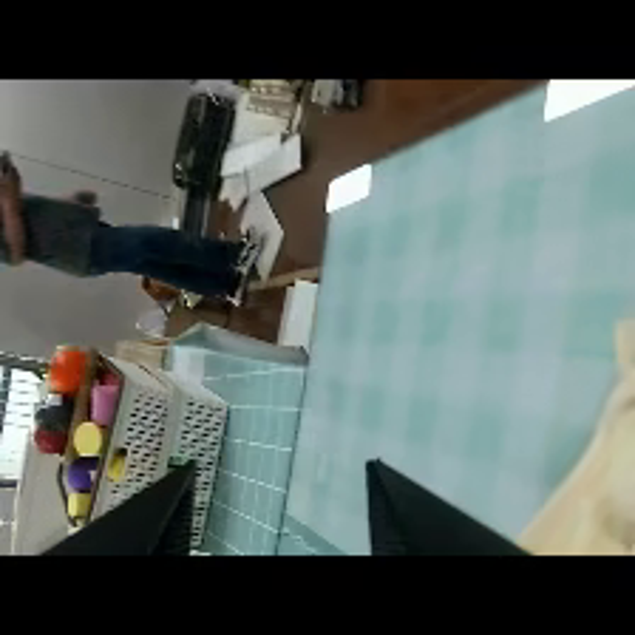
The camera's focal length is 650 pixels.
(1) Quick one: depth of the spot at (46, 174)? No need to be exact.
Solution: approximately 2.1 m
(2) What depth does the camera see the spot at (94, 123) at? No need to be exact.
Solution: approximately 2.1 m
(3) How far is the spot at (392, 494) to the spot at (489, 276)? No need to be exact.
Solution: approximately 0.4 m
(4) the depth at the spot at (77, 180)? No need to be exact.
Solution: approximately 2.1 m
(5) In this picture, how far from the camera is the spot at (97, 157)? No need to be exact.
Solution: approximately 2.1 m
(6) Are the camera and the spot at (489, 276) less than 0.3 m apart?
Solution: no
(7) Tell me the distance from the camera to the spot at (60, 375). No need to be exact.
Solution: approximately 0.9 m
